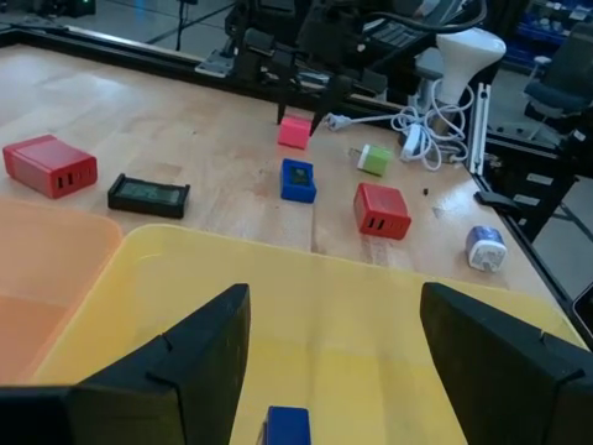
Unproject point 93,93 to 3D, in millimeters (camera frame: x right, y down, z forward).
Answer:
(-269, -171, 528)

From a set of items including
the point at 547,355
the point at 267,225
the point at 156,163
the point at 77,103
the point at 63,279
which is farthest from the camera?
the point at 77,103

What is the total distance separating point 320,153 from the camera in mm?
521

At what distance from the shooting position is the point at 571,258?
219.3 cm

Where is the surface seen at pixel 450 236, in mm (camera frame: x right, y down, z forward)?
(161, 15, 418)

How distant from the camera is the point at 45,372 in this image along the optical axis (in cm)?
14.2

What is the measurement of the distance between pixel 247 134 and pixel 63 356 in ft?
1.340

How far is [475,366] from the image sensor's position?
8.0 cm

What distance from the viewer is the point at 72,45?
0.633 meters

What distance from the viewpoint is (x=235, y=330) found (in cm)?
8.7

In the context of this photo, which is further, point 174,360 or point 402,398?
point 402,398

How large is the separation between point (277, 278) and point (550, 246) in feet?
8.213

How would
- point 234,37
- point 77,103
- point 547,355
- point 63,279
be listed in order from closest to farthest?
point 547,355, point 63,279, point 77,103, point 234,37

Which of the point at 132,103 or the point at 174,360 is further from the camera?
the point at 132,103

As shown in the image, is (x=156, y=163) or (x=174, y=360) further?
(x=156, y=163)

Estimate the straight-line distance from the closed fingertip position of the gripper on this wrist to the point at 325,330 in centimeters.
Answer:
15.4

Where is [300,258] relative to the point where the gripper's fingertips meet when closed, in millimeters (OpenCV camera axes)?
(-8, 1, 120)

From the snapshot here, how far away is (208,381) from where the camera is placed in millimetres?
71

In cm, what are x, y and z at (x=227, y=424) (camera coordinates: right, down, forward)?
(-1.5, 4.3, 8.5)

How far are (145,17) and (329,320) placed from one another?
5685mm

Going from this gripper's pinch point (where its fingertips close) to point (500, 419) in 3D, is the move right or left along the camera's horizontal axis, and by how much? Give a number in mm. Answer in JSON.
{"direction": "right", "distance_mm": 27}

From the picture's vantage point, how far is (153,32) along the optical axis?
4464 millimetres

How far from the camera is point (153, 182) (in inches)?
15.06

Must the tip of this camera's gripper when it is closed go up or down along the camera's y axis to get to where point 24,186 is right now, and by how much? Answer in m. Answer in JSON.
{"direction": "up", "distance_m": 0.051}

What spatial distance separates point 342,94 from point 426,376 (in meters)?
0.357

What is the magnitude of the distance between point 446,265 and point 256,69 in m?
0.448

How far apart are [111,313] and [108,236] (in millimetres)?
45
